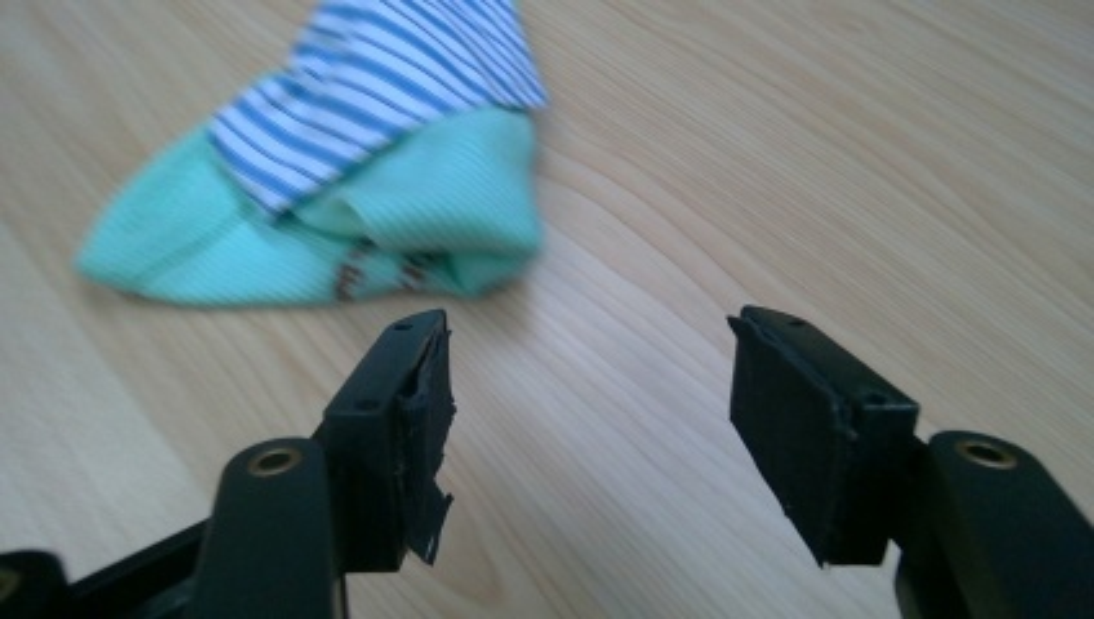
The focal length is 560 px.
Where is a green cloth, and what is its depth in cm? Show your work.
Pixel: (424, 225)
Edge pixels: (94, 227), (532, 198)
Apparent span = √((532 − 94)² + (227 − 198)²) = 439 px
Real span ≈ 13.9 cm
Depth = focal length × real span ÷ apparent span = 560 × 13.9 ÷ 439 = 17.7 cm
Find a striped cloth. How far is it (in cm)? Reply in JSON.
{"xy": [403, 63], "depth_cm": 19.2}
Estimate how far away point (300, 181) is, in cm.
18.3
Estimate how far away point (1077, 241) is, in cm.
22.3
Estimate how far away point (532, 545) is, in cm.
15.0
